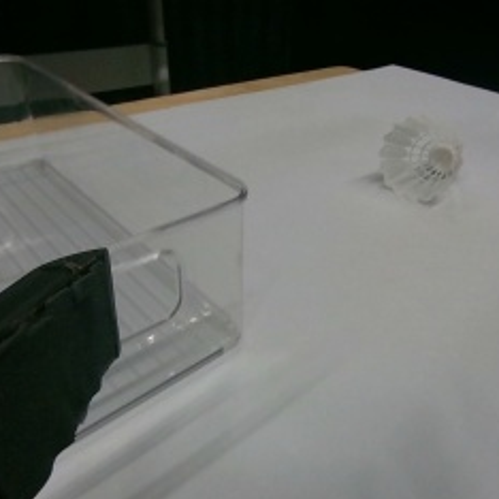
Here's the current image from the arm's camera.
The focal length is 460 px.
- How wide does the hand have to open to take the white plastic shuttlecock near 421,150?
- I'd say 6.2 centimeters.
